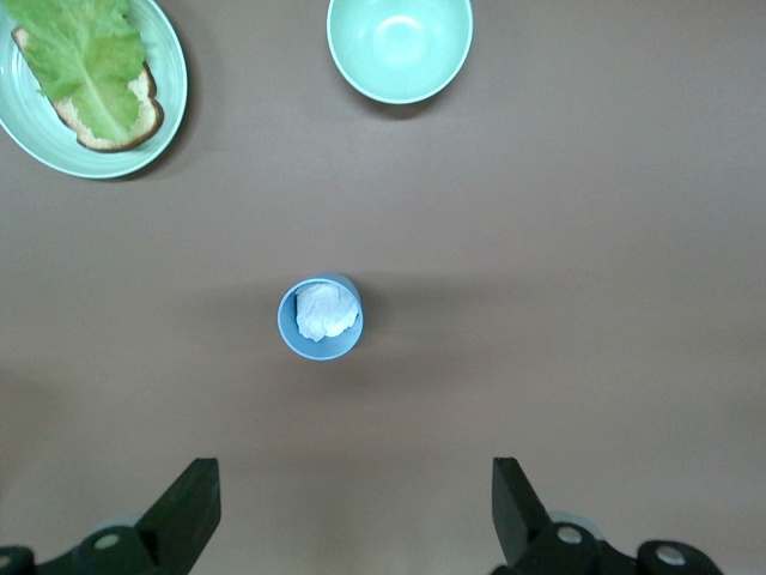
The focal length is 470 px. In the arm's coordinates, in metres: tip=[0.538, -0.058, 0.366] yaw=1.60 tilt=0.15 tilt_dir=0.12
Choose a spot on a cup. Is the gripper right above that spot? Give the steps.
Cup: at (320, 318)
Spot straight below the gripper: (372, 271)
Error right in the image ≈ -0.054 m
Error up in the image ≈ -0.037 m
Image right, in the arm's axes = (cos(yaw), sin(yaw)) = (cos(1.60), sin(1.60)) = (-0.029, 1.000)
Image up, in the arm's axes = (-sin(yaw), cos(yaw)) = (-1.000, -0.029)
Move = error right × image right + error up × image up = -0.054 × (-0.029, 1.000) + (-0.037) × (-1.000, -0.029) = (0.039, -0.053) m
Goal = tip + move = (0.538, -0.058) + (0.039, -0.053) = (0.577, -0.111) m
Length of the move = √(0.039² + (-0.053)²) = 0.066 m
Lined up (within 0.02 m)? 0.066 ≥ 0.02, so no
